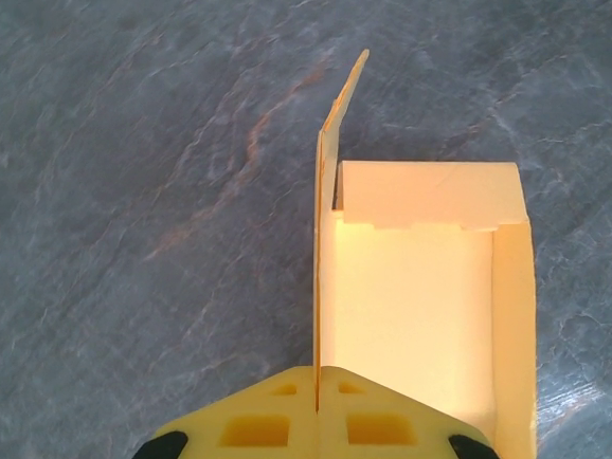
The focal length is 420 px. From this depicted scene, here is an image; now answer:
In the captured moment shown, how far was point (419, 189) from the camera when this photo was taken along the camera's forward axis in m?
0.222

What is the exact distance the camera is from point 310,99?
271mm

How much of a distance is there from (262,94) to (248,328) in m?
0.151

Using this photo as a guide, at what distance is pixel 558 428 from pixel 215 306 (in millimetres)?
226

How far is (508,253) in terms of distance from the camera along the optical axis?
0.772 ft

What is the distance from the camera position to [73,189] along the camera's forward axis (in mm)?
270

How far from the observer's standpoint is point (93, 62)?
10.87 inches

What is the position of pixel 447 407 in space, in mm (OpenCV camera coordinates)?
(85, 107, 246)

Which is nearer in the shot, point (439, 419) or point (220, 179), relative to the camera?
point (439, 419)

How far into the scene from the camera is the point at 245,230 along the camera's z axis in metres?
0.266

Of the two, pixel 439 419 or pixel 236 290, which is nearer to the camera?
pixel 439 419

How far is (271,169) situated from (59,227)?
0.465ft

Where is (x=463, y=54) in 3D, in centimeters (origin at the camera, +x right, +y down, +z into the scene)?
(10.3, -11.5, 27.1)

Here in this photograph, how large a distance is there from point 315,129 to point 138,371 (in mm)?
190

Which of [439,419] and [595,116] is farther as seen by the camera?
[595,116]

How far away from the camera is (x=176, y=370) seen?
0.260 m

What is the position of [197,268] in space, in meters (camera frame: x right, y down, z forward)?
(-0.069, 0.025, 0.265)

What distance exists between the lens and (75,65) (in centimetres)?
27.6

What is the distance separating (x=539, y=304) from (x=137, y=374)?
0.257 metres

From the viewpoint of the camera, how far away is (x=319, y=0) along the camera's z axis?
0.905 feet

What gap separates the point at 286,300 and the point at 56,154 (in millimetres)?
177
